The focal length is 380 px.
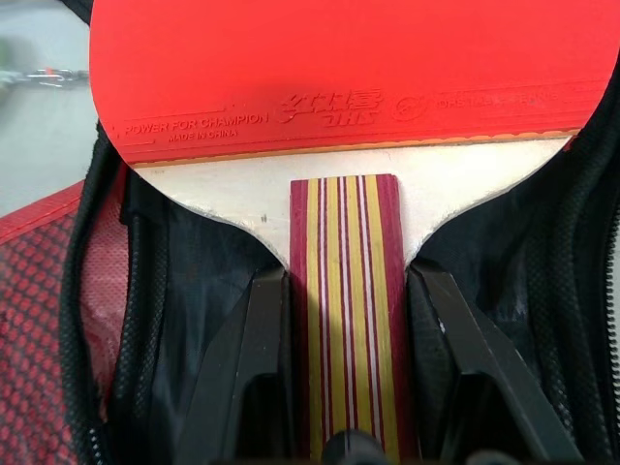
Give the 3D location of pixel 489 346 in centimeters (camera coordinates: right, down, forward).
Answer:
(3.0, 1.9, 6.2)

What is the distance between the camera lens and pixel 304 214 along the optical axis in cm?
8.9

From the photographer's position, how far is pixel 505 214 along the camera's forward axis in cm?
11.9

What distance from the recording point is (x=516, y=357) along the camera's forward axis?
0.060 metres

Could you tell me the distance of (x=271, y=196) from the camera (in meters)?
0.095

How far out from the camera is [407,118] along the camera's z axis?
0.097m

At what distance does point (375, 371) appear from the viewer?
73 millimetres

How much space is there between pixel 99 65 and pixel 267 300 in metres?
0.086

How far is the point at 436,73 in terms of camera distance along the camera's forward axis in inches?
3.77

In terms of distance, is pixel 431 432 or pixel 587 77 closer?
pixel 431 432

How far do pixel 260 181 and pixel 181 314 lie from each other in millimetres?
52

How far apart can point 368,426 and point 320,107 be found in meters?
0.074

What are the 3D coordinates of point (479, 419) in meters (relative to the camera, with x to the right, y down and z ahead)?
(0.027, 0.030, 0.060)

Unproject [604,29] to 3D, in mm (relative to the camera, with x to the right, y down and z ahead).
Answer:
(74, -51, 94)

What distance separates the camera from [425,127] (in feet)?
0.317

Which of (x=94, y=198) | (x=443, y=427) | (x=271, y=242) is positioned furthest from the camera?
(x=94, y=198)

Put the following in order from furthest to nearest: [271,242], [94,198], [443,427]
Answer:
[94,198] > [271,242] > [443,427]

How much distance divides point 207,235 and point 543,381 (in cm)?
10.7

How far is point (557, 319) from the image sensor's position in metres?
0.107

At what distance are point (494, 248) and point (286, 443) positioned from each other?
88mm

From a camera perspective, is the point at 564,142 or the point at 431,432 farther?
the point at 564,142

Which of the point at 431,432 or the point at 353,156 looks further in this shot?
the point at 353,156

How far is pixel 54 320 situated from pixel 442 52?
0.137 meters
